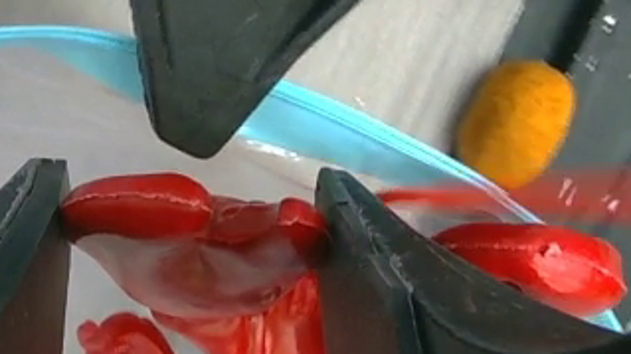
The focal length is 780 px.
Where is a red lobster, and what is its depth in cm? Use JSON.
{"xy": [216, 265], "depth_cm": 12.8}
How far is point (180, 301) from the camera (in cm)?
13.5
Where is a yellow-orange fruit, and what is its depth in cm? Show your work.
Position in the image: (515, 123)
Edge pixels: (475, 95), (558, 145)
Size in pixels = √((558 − 475)² + (145 − 95)²) = 97 px
Actual size ≈ 4.5 cm
Depth = focal length × actual size ÷ size in pixels = 780 × 4.5 ÷ 97 = 36.2 cm
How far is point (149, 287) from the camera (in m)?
0.13
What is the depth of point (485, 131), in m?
0.38
